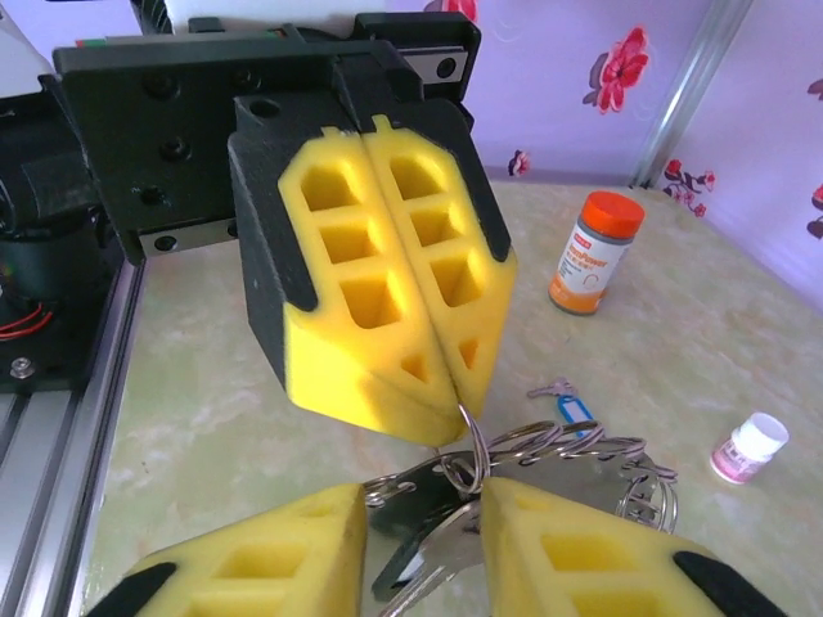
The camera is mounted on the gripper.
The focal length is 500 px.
In the gripper's forward direction, the gap from the tips to the blue-headed key at 575,409 measures 0.25 m.
The side offset from the fingertips to the blue-headed key at 575,409 works out to 0.12 m right.
